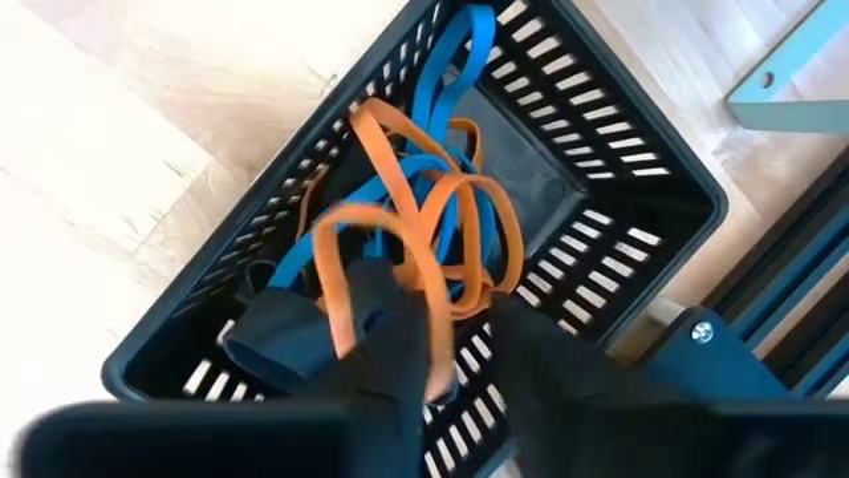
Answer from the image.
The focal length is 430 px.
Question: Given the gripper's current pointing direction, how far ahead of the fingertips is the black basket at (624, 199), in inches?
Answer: 2.4 in

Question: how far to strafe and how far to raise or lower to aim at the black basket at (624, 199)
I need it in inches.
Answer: 2.6 in right and 0.5 in up

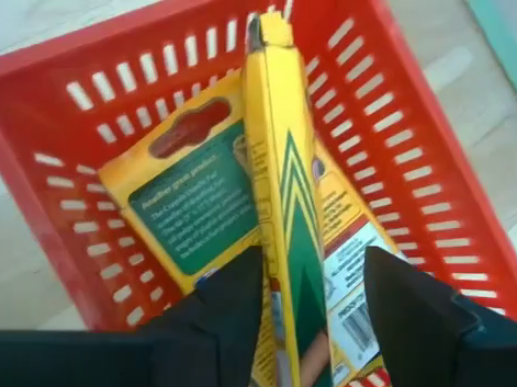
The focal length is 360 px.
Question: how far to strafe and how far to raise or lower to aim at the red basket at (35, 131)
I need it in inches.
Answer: 3.0 in left and 1.6 in up

